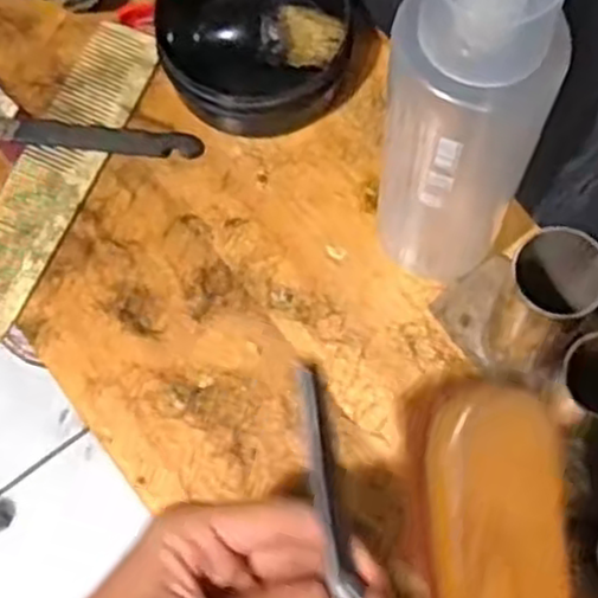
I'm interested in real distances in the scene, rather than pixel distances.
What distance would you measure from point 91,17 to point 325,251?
0.640ft

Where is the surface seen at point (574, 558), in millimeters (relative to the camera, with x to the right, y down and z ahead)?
(126, 118, 380)

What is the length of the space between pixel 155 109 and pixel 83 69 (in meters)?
0.044

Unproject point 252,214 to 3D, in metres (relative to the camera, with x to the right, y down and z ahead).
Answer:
(-0.024, -0.044, 0.453)

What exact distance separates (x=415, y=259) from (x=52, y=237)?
0.186 meters

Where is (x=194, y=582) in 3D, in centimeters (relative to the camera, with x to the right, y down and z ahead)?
(-3.6, 9.7, 29.5)

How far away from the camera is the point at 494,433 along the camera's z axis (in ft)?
0.693

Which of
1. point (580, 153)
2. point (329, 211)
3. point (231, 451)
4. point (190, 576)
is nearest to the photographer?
point (190, 576)

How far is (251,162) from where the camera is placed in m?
0.464

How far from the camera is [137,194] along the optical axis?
1.506 ft

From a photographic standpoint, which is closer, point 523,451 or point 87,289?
point 523,451

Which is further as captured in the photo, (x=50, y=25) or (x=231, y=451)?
(x=50, y=25)

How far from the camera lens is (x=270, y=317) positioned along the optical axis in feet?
1.415

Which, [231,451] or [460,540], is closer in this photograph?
[460,540]

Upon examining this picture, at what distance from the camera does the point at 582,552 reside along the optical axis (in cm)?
37.9

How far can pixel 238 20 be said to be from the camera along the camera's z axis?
466 millimetres

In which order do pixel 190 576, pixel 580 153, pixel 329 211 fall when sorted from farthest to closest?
pixel 329 211 → pixel 580 153 → pixel 190 576

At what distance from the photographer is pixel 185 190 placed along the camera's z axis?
1.506 ft

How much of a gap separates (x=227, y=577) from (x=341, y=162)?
0.777ft

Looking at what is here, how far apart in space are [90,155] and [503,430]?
31.9cm

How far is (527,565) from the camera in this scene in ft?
0.714

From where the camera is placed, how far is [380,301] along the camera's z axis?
0.434 metres

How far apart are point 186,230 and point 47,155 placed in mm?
83
